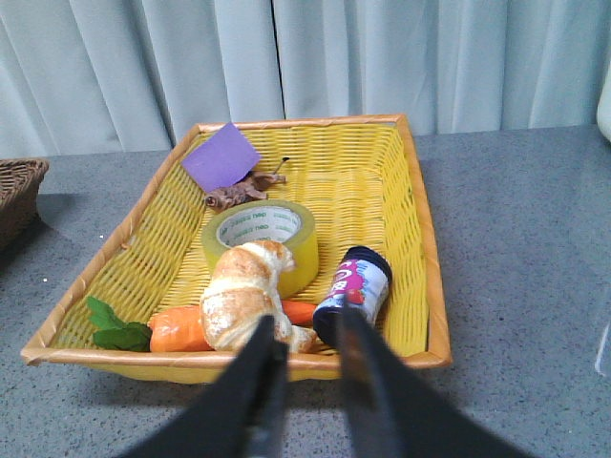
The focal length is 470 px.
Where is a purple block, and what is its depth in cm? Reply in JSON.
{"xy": [220, 162], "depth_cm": 55.2}
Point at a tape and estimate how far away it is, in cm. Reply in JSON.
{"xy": [277, 219], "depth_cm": 48.9}
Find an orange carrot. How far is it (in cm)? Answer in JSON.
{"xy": [177, 326], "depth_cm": 35.4}
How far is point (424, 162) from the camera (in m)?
0.660
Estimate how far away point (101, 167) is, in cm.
74.8
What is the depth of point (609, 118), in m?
0.623
